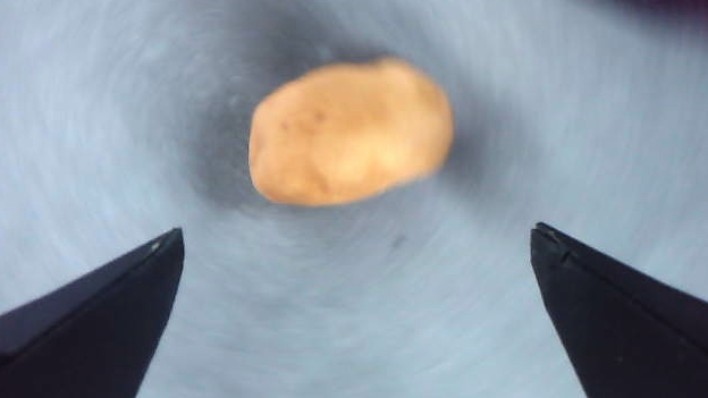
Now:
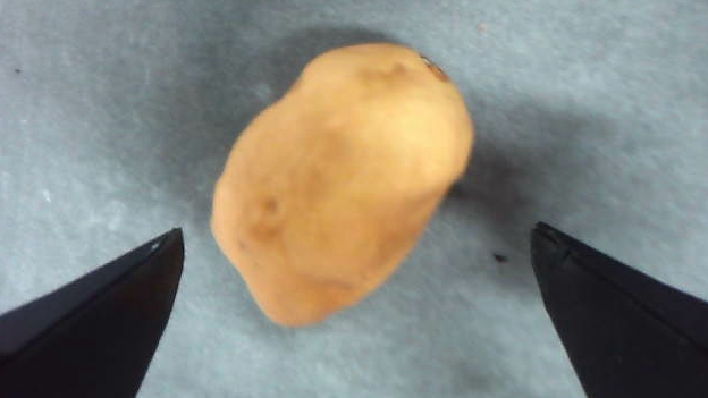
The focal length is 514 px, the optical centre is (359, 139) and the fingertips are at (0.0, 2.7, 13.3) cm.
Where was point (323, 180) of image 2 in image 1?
[363, 123]
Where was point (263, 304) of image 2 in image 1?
[266, 168]
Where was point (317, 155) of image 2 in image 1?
[368, 108]
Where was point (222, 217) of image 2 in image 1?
[285, 103]
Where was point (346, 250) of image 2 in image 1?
[346, 167]
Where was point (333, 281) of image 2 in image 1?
[322, 180]
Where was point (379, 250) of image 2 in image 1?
[364, 179]
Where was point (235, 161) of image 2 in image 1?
[315, 81]
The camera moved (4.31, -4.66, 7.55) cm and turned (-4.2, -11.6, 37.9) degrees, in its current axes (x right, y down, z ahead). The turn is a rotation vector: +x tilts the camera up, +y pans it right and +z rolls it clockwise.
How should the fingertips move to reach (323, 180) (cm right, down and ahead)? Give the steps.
Match in image 1: (363, 123)
Lens distortion: small
Corrected for the turn = (363, 123) rotated by (4.2, 11.6, -37.9) degrees = (438, 54)
Shift in y = 54 - 180 = -126 px
Pixels from centre = 54 - 139 = -85 px
Depth = (focal length * move down - pixels from centre * move ahead) / shift = (514 * (-4.66) - (-85) * 7.55) / (-126) = (-2395.24 - (-641.75)) / (-126) = -1753.49 / (-126) = 13.9 cm
Right of the camera = (x - centre x) * depth / focal length = (323 - 359) * 13.9 / 514 = -1.0 cm
Down from the camera = (y - centre y) * depth / focal length = (180 - 139) * 13.9 / 514 = 1.1 cm
Offset = (right, down, depth) - fingertips = (-1.0, 1.1, 13.9) - (0.0, 2.7, 13.3) = (-1.0, -1.6, 0.6) cm
Between the fingers? maybe
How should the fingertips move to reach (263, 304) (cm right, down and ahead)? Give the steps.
Match in image 1: (266, 168)
Lens distortion: small
Corrected for the turn = (266, 168) rotated by (4.2, 11.6, -37.9) degrees = (389, 150)
Shift in y = 150 - 304 = -154 px
Pixels from centre = 150 - 139 = 11 px
Depth = (focal length * move down - pixels from centre * move ahead) / shift = (514 * (-4.66) - 11 * 7.55) / (-154) = (-2395.24 - 83.05) / (-154) = -2478.29 / (-154) = 16.1 cm
Right of the camera = (x - centre x) * depth / focal length = (263 - 359) * 16.1 / 514 = -3.0 cm
Down from the camera = (y - centre y) * depth / focal length = (304 - 139) * 16.1 / 514 = 5.2 cm
Offset = (right, down, depth) - fingertips = (-3.0, 5.2, 16.1) - (0.0, 2.7, 13.3) = (-3.0, 2.5, 2.8) cm
Between the fingers? no
